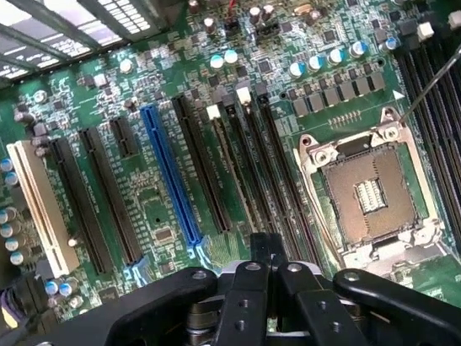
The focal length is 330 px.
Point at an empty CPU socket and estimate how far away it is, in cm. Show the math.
Pixel: (372, 196)
Edge pixels: (351, 135), (393, 265)
Size in pixels = sqrt((393 - 351)^2 + (265 - 135)^2) = 137 px
Physical size ≈ 8.7 cm
Distance = focal length * physical size / size in pixels = 330 * 8.7 / 137 = 21.0 cm
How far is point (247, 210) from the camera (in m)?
0.213
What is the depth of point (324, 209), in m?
0.214
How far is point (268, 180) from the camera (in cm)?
21.0
